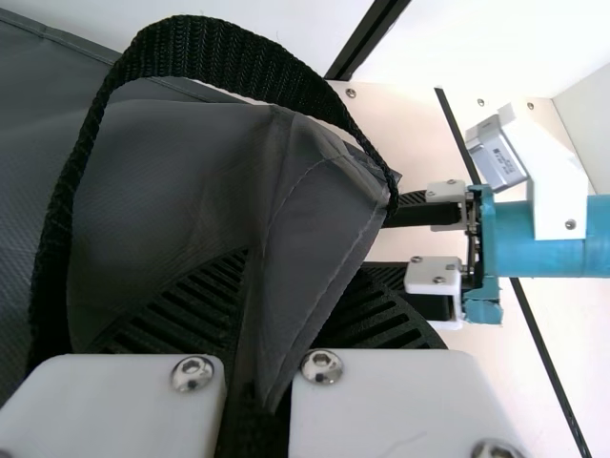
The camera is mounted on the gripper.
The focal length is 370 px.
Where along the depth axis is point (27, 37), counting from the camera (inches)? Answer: 10.6 inches
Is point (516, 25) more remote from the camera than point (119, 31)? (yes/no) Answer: yes
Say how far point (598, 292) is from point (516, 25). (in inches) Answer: 16.1 inches
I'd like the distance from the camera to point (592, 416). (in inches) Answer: 18.2 inches
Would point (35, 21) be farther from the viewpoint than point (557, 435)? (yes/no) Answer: no
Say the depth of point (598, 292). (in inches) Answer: 22.0 inches
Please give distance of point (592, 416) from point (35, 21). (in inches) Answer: 28.0 inches
